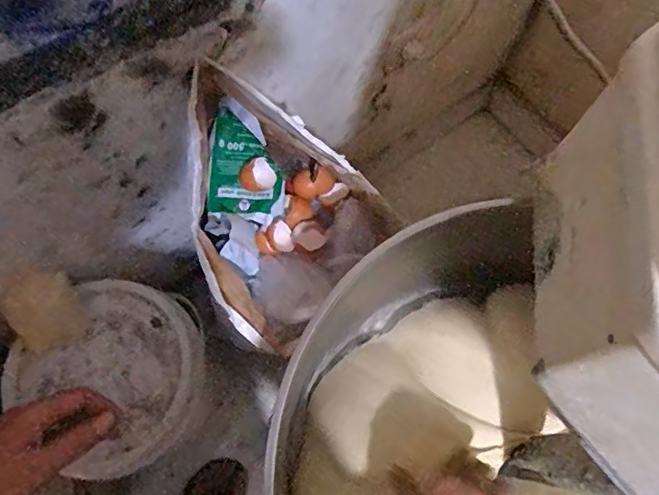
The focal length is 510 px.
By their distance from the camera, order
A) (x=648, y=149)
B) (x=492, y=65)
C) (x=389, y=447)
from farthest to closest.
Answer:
(x=492, y=65), (x=389, y=447), (x=648, y=149)

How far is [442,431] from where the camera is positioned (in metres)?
0.539

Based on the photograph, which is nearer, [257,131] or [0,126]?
[0,126]

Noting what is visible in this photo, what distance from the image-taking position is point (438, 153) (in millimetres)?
1338

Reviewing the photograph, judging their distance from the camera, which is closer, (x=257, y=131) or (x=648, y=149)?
(x=648, y=149)

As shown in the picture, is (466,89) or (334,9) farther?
(466,89)

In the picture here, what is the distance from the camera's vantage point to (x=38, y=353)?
82.3 centimetres

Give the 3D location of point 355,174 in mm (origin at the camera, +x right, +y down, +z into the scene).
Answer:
(31, -87, 611)

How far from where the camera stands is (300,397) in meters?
0.632

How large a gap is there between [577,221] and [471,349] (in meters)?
0.424

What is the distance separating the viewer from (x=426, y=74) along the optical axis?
1.074m

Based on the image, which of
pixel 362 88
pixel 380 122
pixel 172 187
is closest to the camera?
pixel 172 187

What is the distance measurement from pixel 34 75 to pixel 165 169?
26.0cm

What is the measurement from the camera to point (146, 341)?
2.741 ft

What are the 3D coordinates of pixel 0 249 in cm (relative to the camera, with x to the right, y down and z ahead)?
(-44.2, 0.2, 67.5)

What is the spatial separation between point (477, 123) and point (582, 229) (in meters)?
1.111

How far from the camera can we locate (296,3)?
2.225 feet

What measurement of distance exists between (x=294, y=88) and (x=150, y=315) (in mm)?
443

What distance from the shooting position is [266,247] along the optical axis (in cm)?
63.9

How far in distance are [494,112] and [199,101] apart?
0.920 m

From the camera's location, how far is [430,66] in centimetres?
105.0

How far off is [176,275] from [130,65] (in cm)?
58.0

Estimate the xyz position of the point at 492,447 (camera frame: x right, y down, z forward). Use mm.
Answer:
(168, 206, 544)
